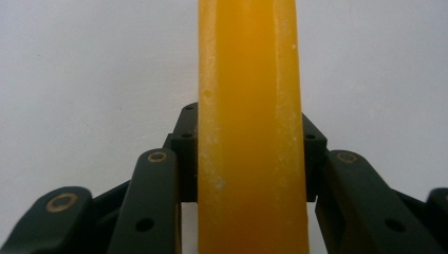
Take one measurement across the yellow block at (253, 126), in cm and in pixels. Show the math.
Physical size ≈ 3.3 cm
Opposite edges: (199, 126), (301, 126)
Size in the image = 301 − 199 = 102 px
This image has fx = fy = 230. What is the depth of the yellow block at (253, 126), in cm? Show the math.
Distance from the camera = focal length × physical size ÷ size in the image = 230 × 3.3 ÷ 102 = 7.4 cm
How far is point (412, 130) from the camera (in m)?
0.134
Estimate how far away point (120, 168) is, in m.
0.125
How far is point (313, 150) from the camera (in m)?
0.081
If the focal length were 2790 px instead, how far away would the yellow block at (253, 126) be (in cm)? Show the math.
Distance from the camera = focal length × physical size ÷ size in the image = 2790 × 3.3 ÷ 102 = 90.3 cm
